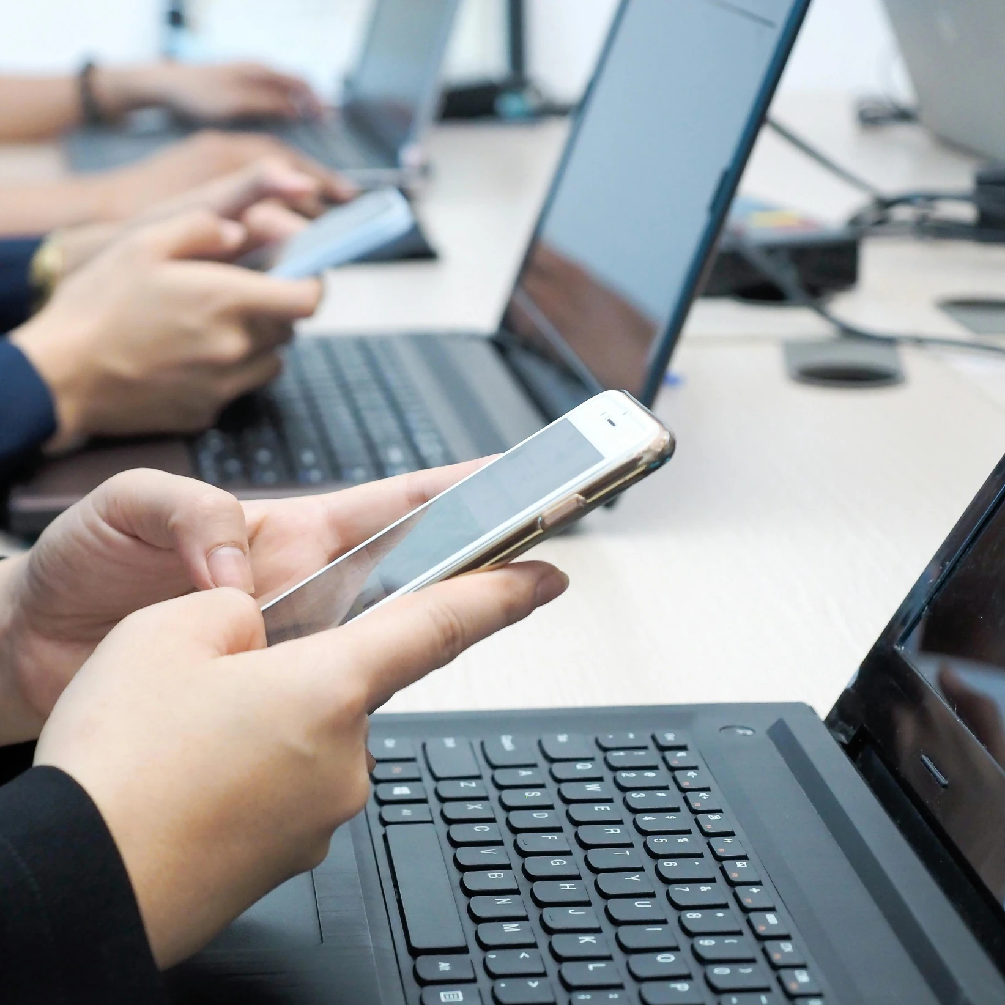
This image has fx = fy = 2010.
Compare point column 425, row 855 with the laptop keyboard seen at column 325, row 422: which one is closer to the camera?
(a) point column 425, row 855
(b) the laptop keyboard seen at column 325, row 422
(a)
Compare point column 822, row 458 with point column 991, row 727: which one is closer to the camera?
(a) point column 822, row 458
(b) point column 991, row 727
(b)
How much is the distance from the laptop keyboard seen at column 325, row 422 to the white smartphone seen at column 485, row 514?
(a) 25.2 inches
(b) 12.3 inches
(b)
